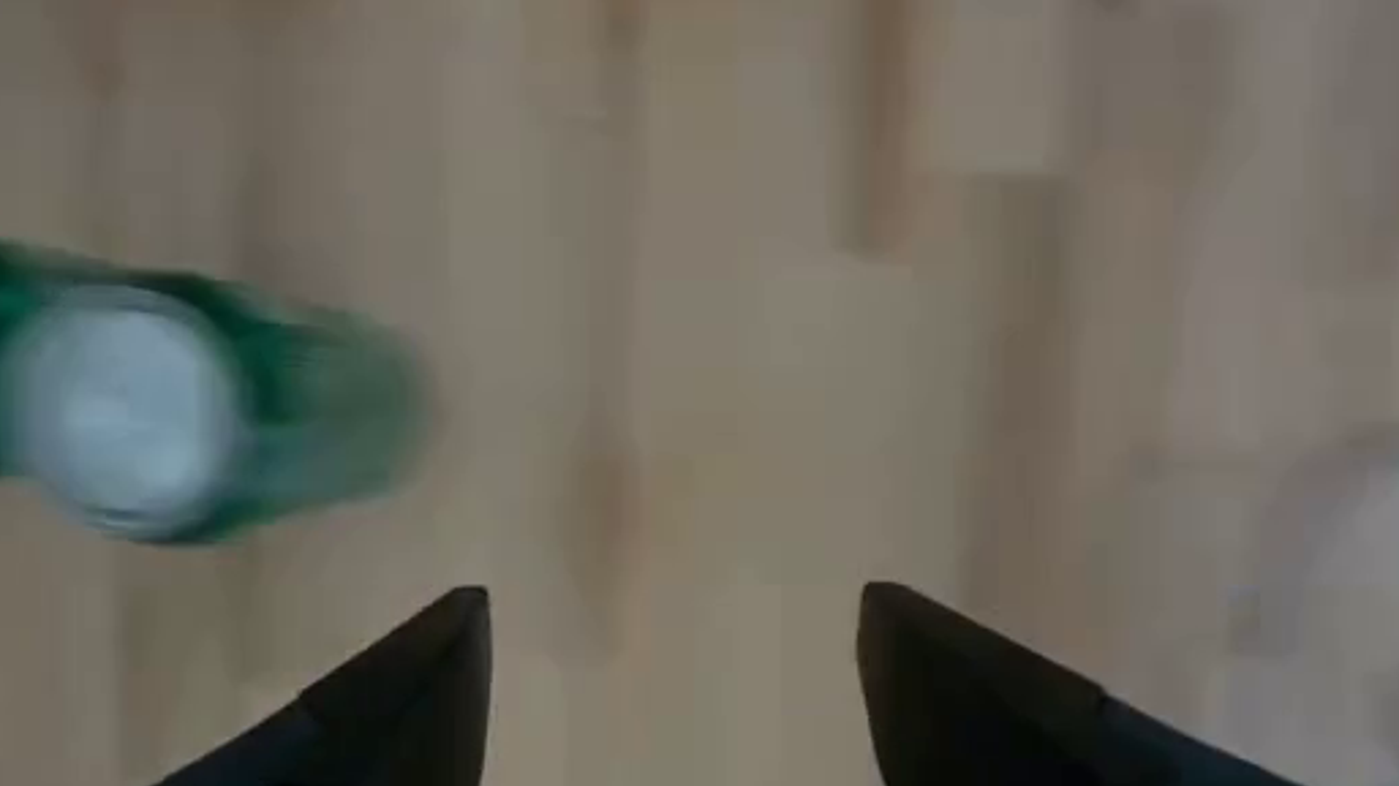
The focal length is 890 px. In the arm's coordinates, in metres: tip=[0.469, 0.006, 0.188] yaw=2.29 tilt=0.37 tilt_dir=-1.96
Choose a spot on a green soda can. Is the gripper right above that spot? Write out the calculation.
Green soda can: pixel (210, 409)
Where the gripper would land: (700, 506)
Gap right in the picture ≈ -0.101 m
Gap up in the picture ≈ 0.029 m
Picture right, in the arm's axes = (cos(yaw), sin(yaw)) = (cos(2.29), sin(2.29)) = (-0.659, 0.752)
Picture up, in the arm's axes = (-sin(yaw), cos(yaw)) = (-0.752, -0.659)
Move = gap right × picture right + gap up × picture up = -0.101 × (-0.659, 0.752) + 0.029 × (-0.752, -0.659) = (0.045, -0.095) m
Goal = tip + move = (0.469, 0.006) + (0.045, -0.095) = (0.514, -0.089) m
Distance to move = √(0.045² + (-0.095)²) = 0.105 m
Lined up (within 0.02 m)? 0.105 ≥ 0.02, so no
